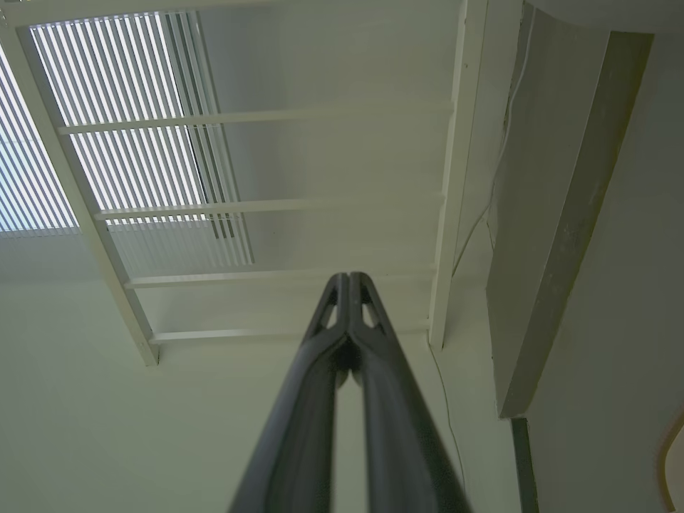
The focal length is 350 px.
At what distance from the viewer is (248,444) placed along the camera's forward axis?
3.109ft

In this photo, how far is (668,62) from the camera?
47.9cm

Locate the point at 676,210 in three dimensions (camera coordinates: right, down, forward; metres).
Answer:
(0.482, -0.066, 0.489)

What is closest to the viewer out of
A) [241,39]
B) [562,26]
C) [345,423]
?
[562,26]

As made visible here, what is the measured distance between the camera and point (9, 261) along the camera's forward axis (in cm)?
113.6

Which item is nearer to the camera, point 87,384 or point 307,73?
point 307,73

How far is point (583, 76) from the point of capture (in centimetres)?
56.7

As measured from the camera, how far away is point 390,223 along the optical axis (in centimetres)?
104.5

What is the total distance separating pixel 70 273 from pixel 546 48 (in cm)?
146.6

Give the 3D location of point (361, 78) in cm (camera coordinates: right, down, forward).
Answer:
(4.8, -42.9, 83.7)

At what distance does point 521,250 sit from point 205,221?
84.7 cm

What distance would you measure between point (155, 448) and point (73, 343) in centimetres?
41.5

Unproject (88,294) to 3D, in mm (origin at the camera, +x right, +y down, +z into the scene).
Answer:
(-801, 121, 1080)

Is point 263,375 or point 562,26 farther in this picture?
point 263,375

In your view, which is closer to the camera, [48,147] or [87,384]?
[48,147]

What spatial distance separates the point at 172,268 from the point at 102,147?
0.420 metres

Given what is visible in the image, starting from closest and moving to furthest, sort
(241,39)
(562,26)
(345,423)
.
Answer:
(562,26)
(241,39)
(345,423)

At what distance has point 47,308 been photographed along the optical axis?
3.515ft

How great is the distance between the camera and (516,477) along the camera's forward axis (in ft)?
3.068

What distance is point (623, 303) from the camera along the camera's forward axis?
603 mm

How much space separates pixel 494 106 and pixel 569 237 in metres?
0.390

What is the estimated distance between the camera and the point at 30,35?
1.984 feet

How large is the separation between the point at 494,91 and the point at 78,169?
0.966 metres
